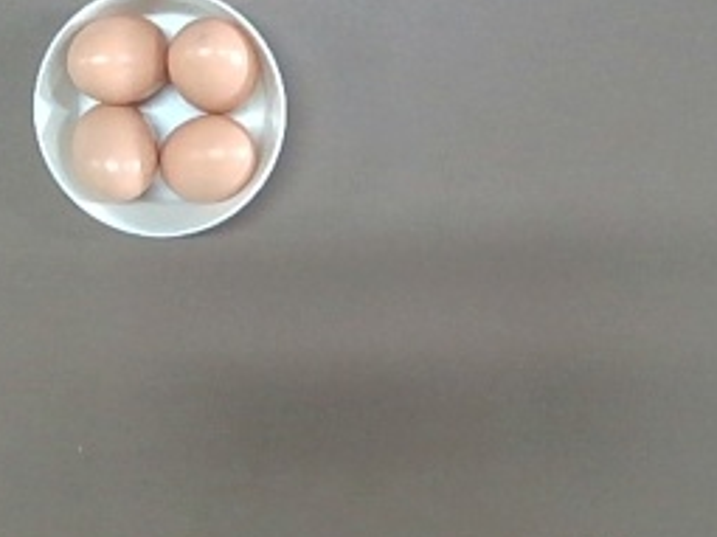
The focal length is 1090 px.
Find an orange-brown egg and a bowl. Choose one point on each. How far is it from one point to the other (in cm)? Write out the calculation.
Orange-brown egg: pixel (111, 141), depth ≈ 51.6 cm
Bowl: pixel (167, 4), depth ≈ 53.2 cm
Offset across the image ≈ 7.2 cm
Depth offset = 53.2 - 51.6 = 1.6 cm
Distance = √(offset across the image² + depth offset²) = √(7.2² + 1.6²) = 7.4 cm
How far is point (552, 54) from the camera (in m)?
0.554
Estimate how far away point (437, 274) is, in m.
0.570
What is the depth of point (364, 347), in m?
0.575
